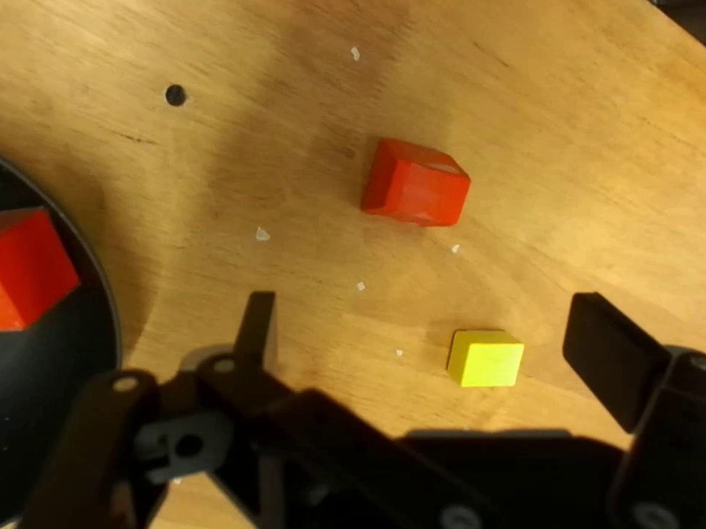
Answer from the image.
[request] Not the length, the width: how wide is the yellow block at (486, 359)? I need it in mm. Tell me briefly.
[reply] The width of the yellow block at (486, 359) is 43 millimeters.
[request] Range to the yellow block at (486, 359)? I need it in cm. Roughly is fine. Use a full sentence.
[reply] Measured from the camera, the yellow block at (486, 359) is 31 centimeters away.
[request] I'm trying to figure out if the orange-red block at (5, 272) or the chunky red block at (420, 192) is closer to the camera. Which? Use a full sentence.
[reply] In the comparison between the orange-red block at (5, 272) and the chunky red block at (420, 192), the closer to the camera is the orange-red block.
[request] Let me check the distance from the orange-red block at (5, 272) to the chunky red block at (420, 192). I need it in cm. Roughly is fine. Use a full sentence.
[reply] The segment joining the orange-red block at (5, 272) and the chunky red block at (420, 192) has a length of 18 centimeters.
